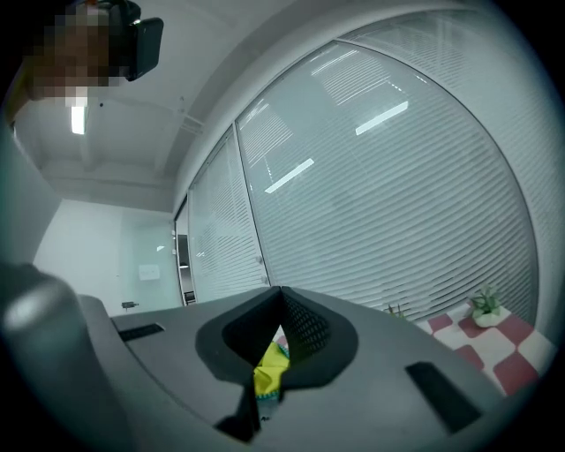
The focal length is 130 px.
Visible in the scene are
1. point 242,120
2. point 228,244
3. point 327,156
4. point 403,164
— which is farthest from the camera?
point 242,120

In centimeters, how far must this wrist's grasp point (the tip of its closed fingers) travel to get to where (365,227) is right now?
39.8

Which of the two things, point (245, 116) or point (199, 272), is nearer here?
point (245, 116)

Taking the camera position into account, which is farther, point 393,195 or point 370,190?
point 370,190

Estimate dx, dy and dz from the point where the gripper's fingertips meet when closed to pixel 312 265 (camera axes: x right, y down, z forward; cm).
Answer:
(11.3, 10.5, 38.8)

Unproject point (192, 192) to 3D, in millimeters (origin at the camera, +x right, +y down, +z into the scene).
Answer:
(-1177, -399, 1486)

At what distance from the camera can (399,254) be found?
326 mm

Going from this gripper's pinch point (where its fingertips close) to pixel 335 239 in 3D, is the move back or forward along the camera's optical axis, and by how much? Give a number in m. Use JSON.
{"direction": "forward", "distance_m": 0.346}

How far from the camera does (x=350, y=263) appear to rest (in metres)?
0.41

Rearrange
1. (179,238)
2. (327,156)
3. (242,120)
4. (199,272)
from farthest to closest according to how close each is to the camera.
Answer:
(179,238), (199,272), (242,120), (327,156)

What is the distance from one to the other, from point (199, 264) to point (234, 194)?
798 mm

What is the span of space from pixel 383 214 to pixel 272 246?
1.533 feet

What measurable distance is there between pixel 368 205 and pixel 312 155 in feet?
1.02

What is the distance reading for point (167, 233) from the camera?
1.86 m

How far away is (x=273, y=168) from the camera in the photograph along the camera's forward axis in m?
0.66

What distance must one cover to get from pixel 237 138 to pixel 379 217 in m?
1.06

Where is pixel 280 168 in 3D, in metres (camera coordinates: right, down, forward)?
(-0.020, -0.276, 0.631)

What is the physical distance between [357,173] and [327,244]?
0.902 feet

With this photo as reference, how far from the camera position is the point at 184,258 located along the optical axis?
2009mm

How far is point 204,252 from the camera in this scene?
3.478ft

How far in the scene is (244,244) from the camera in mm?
733

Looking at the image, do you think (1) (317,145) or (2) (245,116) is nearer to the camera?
(1) (317,145)

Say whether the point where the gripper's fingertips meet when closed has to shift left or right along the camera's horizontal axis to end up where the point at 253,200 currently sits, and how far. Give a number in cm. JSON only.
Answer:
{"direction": "left", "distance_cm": 16.1}

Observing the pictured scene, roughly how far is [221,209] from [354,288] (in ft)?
3.13

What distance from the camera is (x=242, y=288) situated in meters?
0.72

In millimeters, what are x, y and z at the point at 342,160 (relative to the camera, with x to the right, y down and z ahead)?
(217, -241, 453)

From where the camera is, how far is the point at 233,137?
1.00 m
